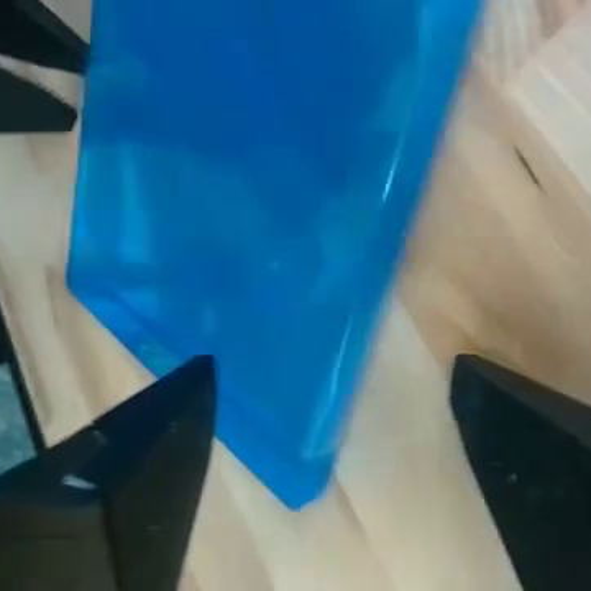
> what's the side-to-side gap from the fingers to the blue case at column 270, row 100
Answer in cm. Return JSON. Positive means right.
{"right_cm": -1.8}
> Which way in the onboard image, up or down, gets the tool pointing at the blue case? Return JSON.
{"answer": "up"}
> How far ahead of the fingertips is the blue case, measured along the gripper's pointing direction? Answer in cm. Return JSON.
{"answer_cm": 4.4}
